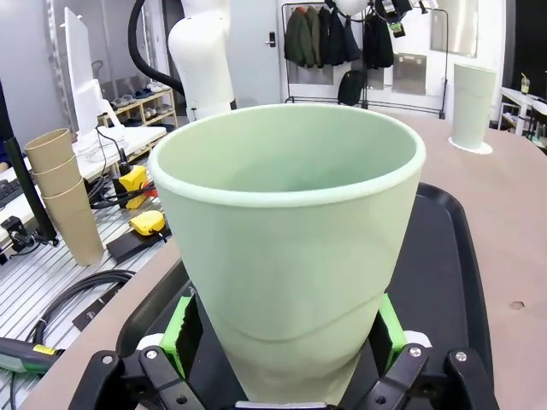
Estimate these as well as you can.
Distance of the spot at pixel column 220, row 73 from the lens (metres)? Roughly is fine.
0.59 m
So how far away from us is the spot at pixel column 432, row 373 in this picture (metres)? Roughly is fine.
0.08 m
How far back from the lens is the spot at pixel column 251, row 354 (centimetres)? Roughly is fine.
10 cm
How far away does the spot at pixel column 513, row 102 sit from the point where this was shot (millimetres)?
2324 mm
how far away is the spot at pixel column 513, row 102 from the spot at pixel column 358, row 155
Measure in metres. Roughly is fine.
3.43 m
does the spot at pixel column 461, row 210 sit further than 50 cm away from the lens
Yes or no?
no
